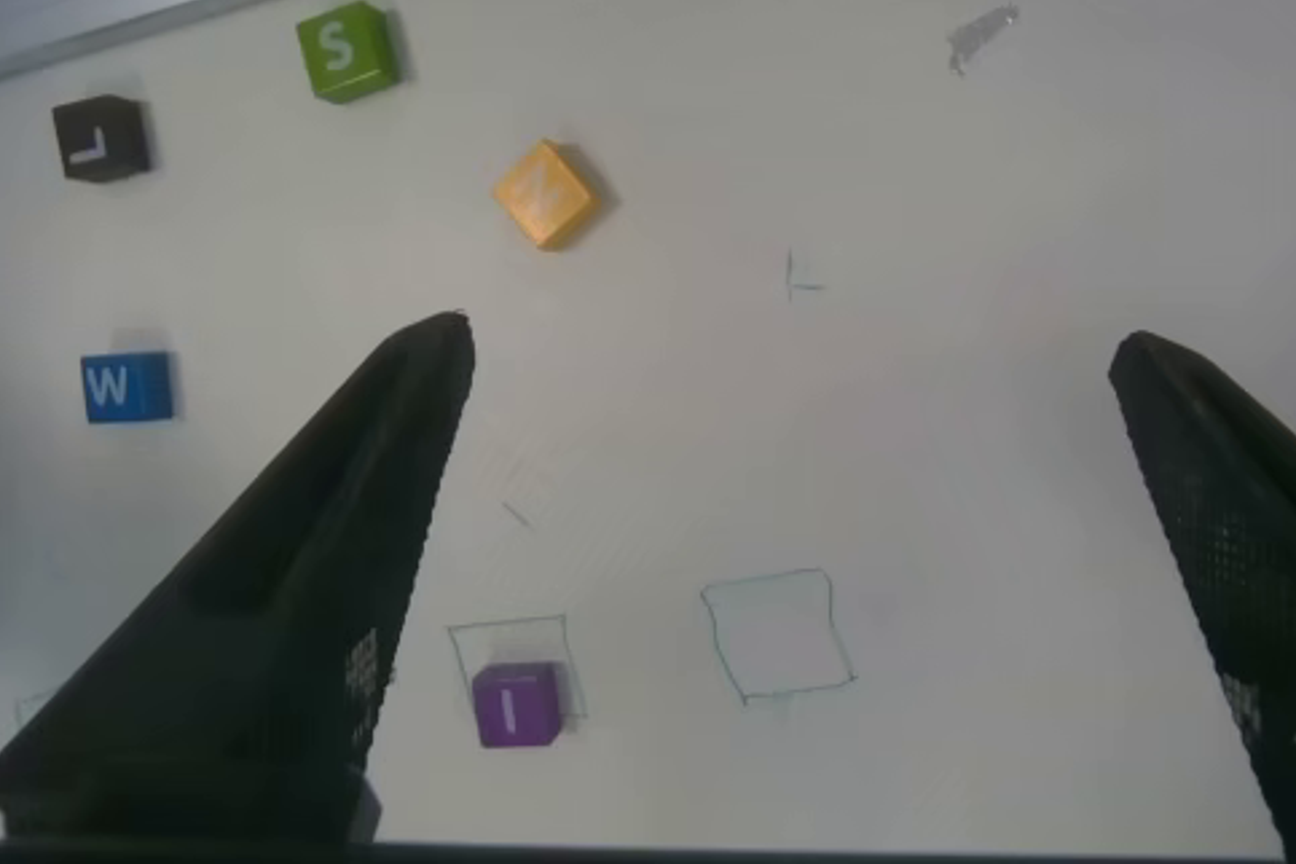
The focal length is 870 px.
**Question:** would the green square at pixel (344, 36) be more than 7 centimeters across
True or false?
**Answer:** False

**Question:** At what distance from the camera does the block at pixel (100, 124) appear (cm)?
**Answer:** 35 centimeters

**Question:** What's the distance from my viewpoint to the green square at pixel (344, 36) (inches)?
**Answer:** 13 inches

